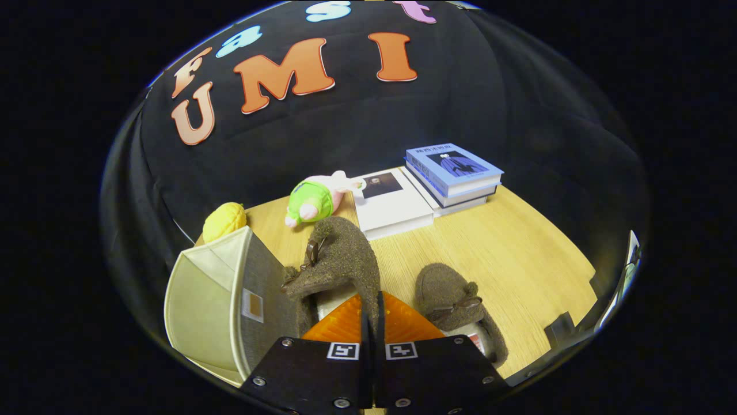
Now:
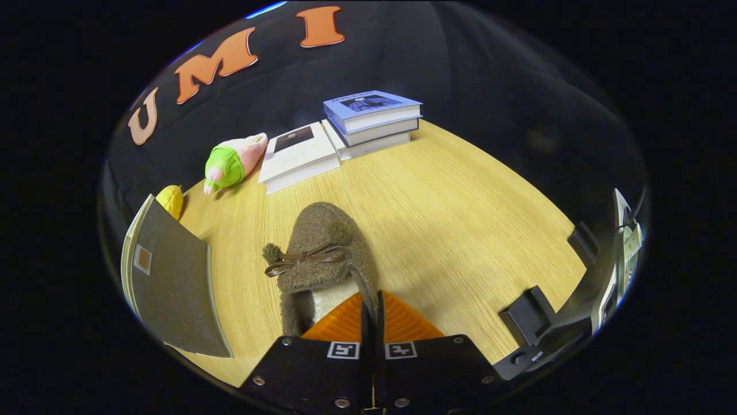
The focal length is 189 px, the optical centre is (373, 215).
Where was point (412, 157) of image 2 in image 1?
[490, 219]
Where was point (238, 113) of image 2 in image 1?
[311, 144]
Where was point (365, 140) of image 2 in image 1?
[456, 203]
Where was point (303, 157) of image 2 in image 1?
[403, 212]
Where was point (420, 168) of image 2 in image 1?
[497, 229]
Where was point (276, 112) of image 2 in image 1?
[351, 147]
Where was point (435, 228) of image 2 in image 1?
[512, 280]
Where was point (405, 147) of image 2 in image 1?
[483, 209]
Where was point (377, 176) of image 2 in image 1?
[467, 235]
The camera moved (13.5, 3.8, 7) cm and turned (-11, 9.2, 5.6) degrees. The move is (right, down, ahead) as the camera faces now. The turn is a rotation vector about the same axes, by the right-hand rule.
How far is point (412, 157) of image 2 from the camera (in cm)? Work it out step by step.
In image 1: (490, 219)
Lens distortion: too large to triangulate
Estimated depth ≈ 36.6 cm
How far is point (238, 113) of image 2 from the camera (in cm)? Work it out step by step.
In image 1: (311, 144)
Lens distortion: too large to triangulate
Estimated depth ≈ 45.3 cm
